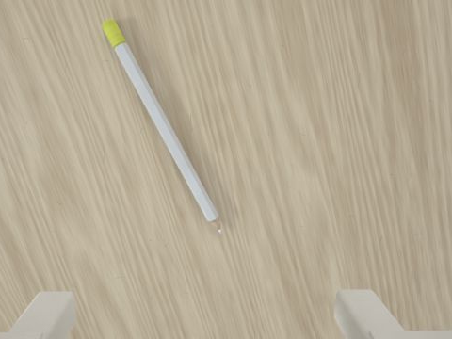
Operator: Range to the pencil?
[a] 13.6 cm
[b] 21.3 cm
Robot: b
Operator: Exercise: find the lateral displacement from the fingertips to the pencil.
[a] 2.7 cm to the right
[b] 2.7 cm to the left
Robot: b
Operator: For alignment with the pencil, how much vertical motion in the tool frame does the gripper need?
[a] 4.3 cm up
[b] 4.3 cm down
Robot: a
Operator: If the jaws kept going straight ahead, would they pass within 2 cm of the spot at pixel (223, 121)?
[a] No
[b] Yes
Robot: a
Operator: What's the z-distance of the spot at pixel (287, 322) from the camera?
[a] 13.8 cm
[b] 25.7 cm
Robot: b
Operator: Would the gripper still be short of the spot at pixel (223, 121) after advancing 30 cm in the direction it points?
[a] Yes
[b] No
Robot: b
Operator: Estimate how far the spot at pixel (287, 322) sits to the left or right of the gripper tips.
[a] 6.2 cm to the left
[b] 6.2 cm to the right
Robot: b
